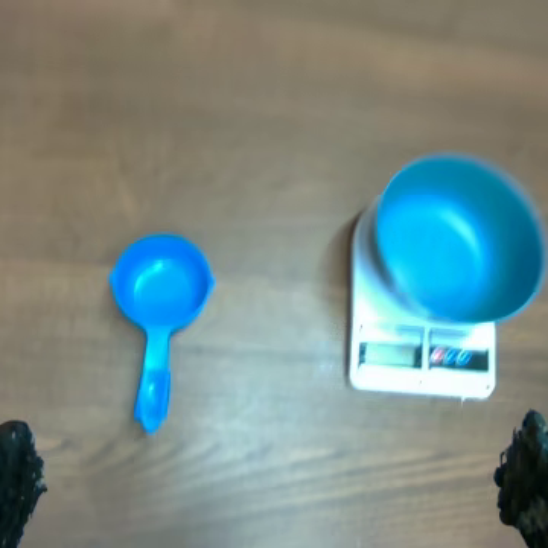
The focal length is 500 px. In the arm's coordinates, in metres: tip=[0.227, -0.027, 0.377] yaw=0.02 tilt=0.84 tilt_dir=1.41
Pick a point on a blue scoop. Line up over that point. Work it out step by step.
Blue scoop: at (163, 280)
Where the gripper would land: (195, 459)
Gap right in the picture ≈ -0.042 m
Gap up in the picture ≈ 0.161 m
Picture right, in the arm's axes = (cos(yaw), sin(yaw)) = (cos(0.02), sin(0.02)) = (1.000, 0.020)
Picture up, in the arm's axes = (-sin(yaw), cos(yaw)) = (-0.020, 1.000)
Move = gap right × picture right + gap up × picture up = -0.042 × (1.000, 0.020) + 0.161 × (-0.020, 1.000) = (-0.045, 0.160) m
Goal = tip + move = (0.227, -0.027) + (-0.045, 0.160) = (0.182, 0.133) m
Distance to move = √((-0.045)² + 0.160²) = 0.166 m
Lined up already (within 0.02 m)? 0.166 ≥ 0.02, so no
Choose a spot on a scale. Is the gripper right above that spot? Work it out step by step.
Scale: at (426, 356)
Where the gripper would land: (195, 459)
Gap right in the picture ≈ 0.224 m
Gap up in the picture ≈ 0.099 m
Picture right, in the arm's axes = (cos(yaw), sin(yaw)) = (cos(0.02), sin(0.02)) = (1.000, 0.020)
Picture up, in the arm's axes = (-sin(yaw), cos(yaw)) = (-0.020, 1.000)
Move = gap right × picture right + gap up × picture up = 0.224 × (1.000, 0.020) + 0.099 × (-0.020, 1.000) = (0.222, 0.103) m
Goal = tip + move = (0.227, -0.027) + (0.222, 0.103) = (0.449, 0.076) m
Distance to move = √(0.222² + 0.103²) = 0.245 m
Lined up (within 0.02 m)? 0.245 ≥ 0.02, so no
